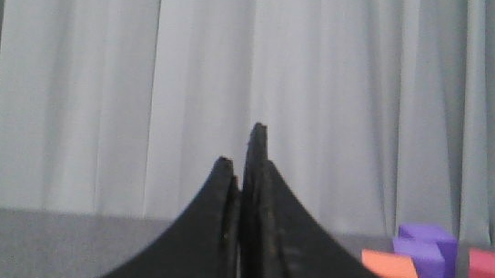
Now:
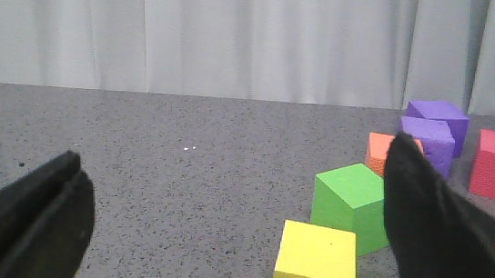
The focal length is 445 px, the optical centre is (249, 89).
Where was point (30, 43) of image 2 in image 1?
[36, 168]
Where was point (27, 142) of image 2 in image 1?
[21, 261]
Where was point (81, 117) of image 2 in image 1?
[76, 240]
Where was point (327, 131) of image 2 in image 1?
hidden
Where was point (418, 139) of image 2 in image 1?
[409, 258]
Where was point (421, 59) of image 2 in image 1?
[407, 186]
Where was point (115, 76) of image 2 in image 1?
[113, 201]
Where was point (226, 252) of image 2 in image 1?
out of view
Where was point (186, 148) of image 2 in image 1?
hidden
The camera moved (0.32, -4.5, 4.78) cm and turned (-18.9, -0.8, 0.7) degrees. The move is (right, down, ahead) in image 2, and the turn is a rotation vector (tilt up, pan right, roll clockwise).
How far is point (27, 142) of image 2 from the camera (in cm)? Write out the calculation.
Same point in image 1: (21, 261)
Lens distortion: small
With the camera's turn undone = (21, 261) rotated by (18.9, 0.8, -0.7) degrees = (45, 108)
Disparity in y = 108 - 142 = -34 px
Pixels from centre = 108 - 89 = 19 px
Depth = (focal length × move down - pixels from centre × move ahead) / disparity = (445 × (-4.5) - 19 × 4.78) / (-34) = (-2002.5 - 90.82) / (-34) = -2093.32 / (-34) = 61.6 cm
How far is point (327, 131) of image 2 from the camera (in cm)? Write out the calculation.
Same point in image 1: hidden, so can't triangulate
Depth ≈ 67.7 cm
